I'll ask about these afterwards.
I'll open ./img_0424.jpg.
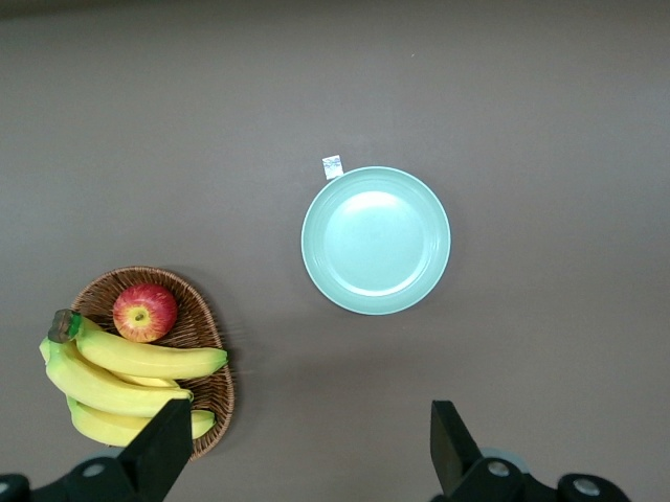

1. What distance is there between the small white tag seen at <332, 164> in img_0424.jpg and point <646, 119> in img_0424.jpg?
17.1 inches
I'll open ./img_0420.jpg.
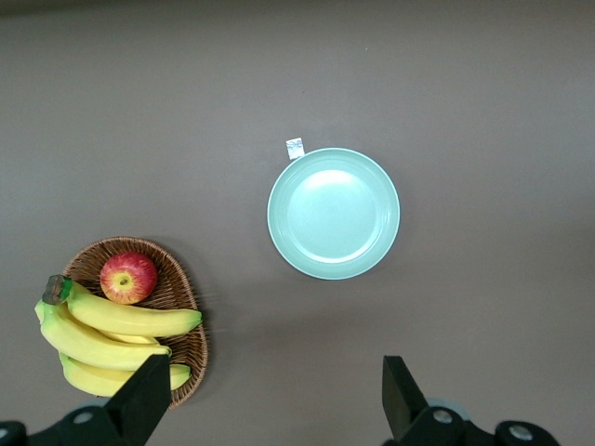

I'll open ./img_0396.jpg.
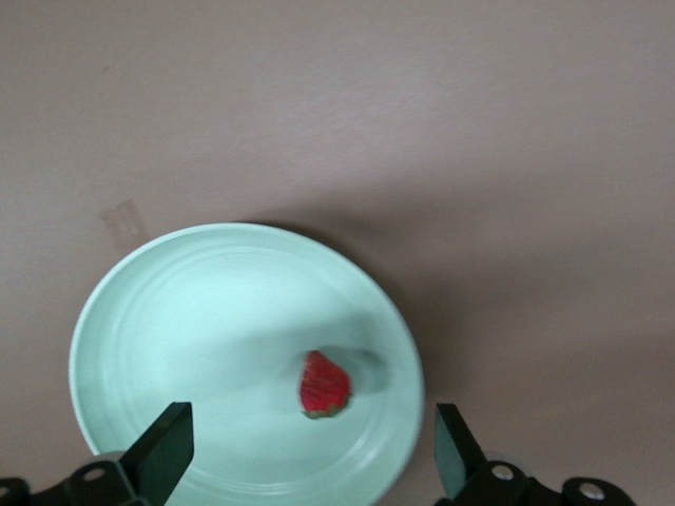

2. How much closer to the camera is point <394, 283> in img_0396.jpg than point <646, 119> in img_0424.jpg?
12.3 inches
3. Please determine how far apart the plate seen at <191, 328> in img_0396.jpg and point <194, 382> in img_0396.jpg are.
1.4 inches
